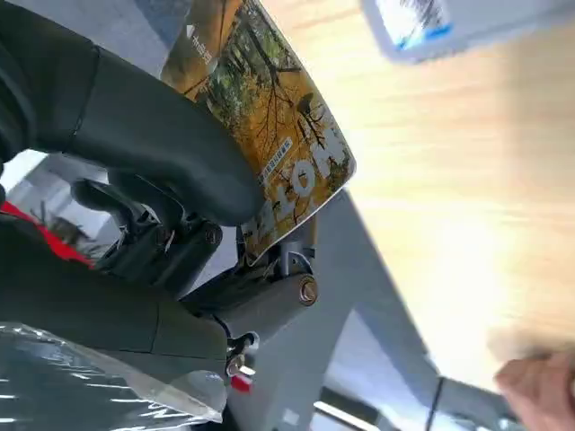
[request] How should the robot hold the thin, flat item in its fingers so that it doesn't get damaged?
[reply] Pinch it gently without bending it
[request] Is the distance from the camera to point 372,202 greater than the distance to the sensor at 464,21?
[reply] Yep.
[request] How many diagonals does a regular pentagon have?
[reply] Five
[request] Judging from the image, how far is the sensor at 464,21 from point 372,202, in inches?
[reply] About 6.7 inches, straight-line.
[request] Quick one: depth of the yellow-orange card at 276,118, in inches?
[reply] It's about 4.4 inches away.
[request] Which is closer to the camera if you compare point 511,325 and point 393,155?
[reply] Point 393,155 is nearer.
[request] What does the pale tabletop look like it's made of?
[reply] Wood, or a wood-look surface
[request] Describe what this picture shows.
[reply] A black robotic hand holds a yellow-orange card printed with trees beside a light wood-coloured table, with a blurry person's hand near the lower right corner.
